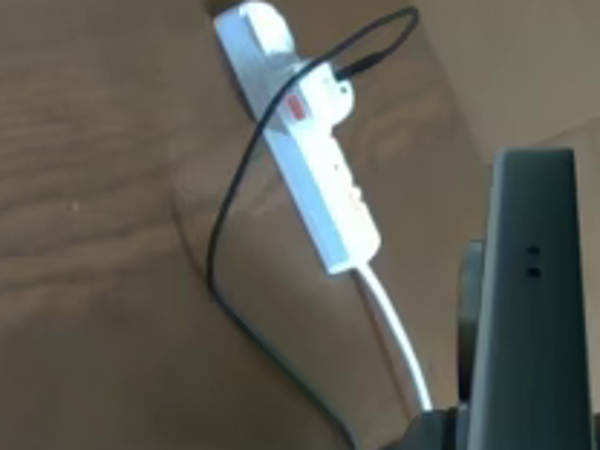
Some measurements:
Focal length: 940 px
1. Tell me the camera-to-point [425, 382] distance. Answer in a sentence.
Point [425, 382] is at a depth of 77.2 cm.
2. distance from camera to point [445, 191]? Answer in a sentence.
In this image, the depth of point [445, 191] is roughly 95.6 cm.
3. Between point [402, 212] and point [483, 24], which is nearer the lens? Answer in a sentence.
In the depth comparison of point [483, 24] and point [402, 212], the closer one is point [402, 212].
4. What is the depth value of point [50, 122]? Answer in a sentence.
Measured from the camera, point [50, 122] is 53.5 cm away.
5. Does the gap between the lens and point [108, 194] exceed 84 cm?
no
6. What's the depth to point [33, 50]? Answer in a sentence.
Relative to the camera, point [33, 50] sits at a depth of 54.5 cm.
